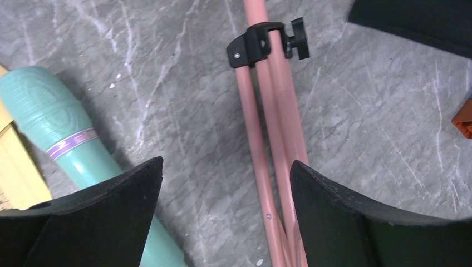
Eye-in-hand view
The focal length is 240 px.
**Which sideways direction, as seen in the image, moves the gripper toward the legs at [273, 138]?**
right

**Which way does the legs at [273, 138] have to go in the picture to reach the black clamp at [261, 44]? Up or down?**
up

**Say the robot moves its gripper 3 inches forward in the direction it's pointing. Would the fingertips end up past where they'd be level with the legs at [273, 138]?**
yes

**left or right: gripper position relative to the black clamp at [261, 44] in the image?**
left

